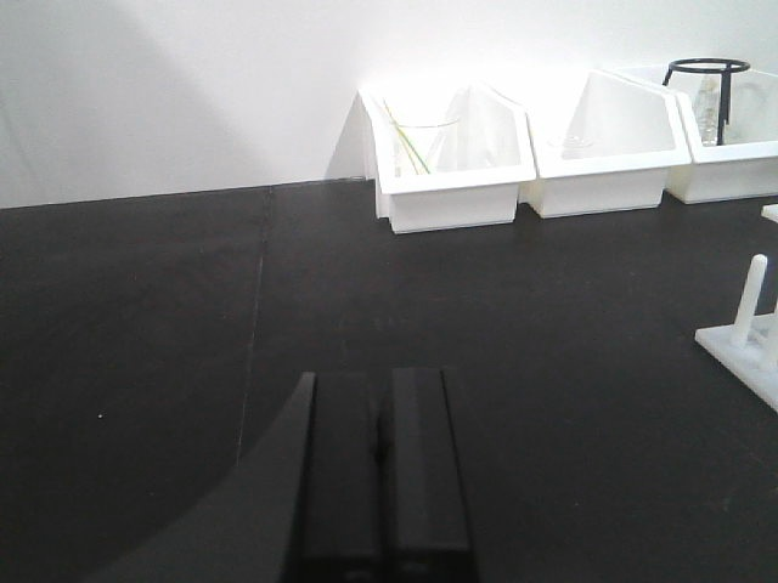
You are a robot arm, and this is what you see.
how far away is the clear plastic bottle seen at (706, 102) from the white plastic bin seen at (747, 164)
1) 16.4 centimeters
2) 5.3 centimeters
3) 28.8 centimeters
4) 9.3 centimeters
4)
